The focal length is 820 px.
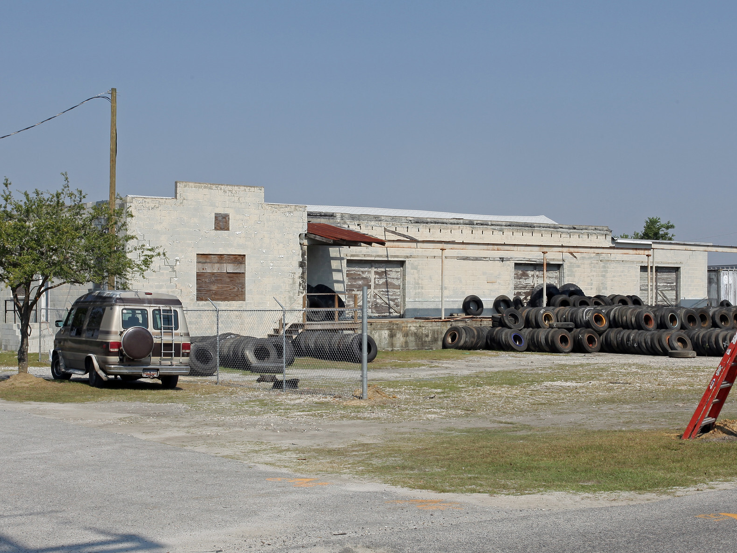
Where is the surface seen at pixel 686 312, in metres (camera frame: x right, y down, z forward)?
(12.59, 1.43, 32.54)

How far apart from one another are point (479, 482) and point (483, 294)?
3066 centimetres

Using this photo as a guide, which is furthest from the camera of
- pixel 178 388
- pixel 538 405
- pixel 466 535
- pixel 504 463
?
pixel 178 388

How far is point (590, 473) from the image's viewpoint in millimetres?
8985

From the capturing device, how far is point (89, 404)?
16.2 m

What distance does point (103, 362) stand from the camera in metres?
18.0

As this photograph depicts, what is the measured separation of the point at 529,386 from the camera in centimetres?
1958

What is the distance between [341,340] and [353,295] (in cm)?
984

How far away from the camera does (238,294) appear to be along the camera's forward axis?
102 feet

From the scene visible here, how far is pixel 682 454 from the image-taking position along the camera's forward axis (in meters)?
9.99

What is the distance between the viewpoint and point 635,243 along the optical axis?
149 ft

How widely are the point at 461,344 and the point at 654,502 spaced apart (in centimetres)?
2552

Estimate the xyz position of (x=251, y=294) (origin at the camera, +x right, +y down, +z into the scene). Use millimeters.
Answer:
(-4408, 681, 31182)

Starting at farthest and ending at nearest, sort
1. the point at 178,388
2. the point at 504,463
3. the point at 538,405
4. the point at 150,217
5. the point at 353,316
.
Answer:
the point at 353,316 > the point at 150,217 > the point at 178,388 > the point at 538,405 > the point at 504,463

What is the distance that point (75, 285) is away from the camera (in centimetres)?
2925

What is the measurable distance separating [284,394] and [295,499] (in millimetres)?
10102

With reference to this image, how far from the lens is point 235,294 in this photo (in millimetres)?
30936

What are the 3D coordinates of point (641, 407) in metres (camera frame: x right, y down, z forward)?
(5.18, 2.48, 15.61)

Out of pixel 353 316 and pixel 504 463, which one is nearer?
pixel 504 463

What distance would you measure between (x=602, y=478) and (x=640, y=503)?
1.16m

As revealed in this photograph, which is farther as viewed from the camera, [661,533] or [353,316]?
[353,316]

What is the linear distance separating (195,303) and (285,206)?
5.13 m

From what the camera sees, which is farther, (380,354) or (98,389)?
(380,354)
